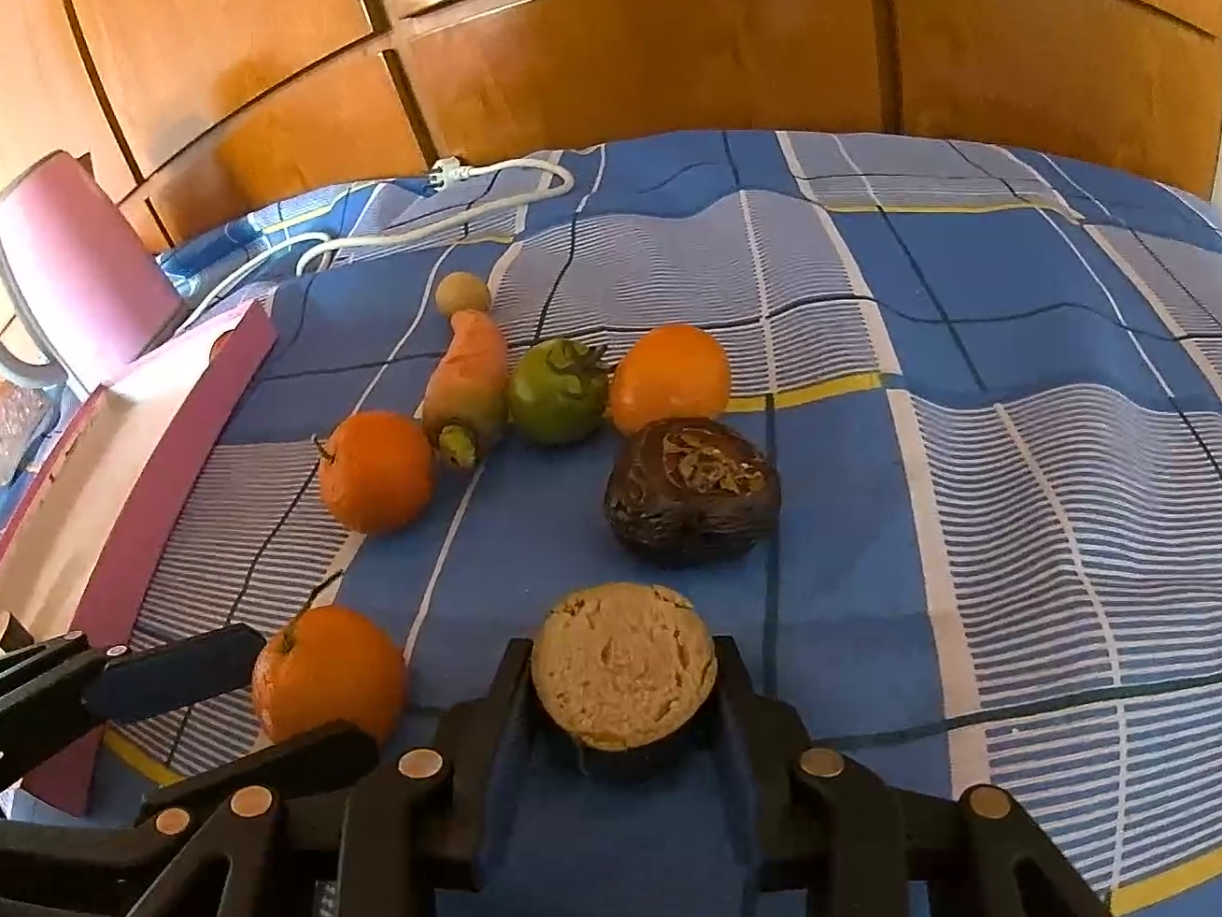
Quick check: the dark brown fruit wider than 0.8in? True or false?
true
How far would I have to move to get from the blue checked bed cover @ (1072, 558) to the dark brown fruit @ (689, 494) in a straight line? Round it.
about 4in
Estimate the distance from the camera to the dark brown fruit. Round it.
about 5in
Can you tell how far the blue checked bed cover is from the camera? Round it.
about 4in
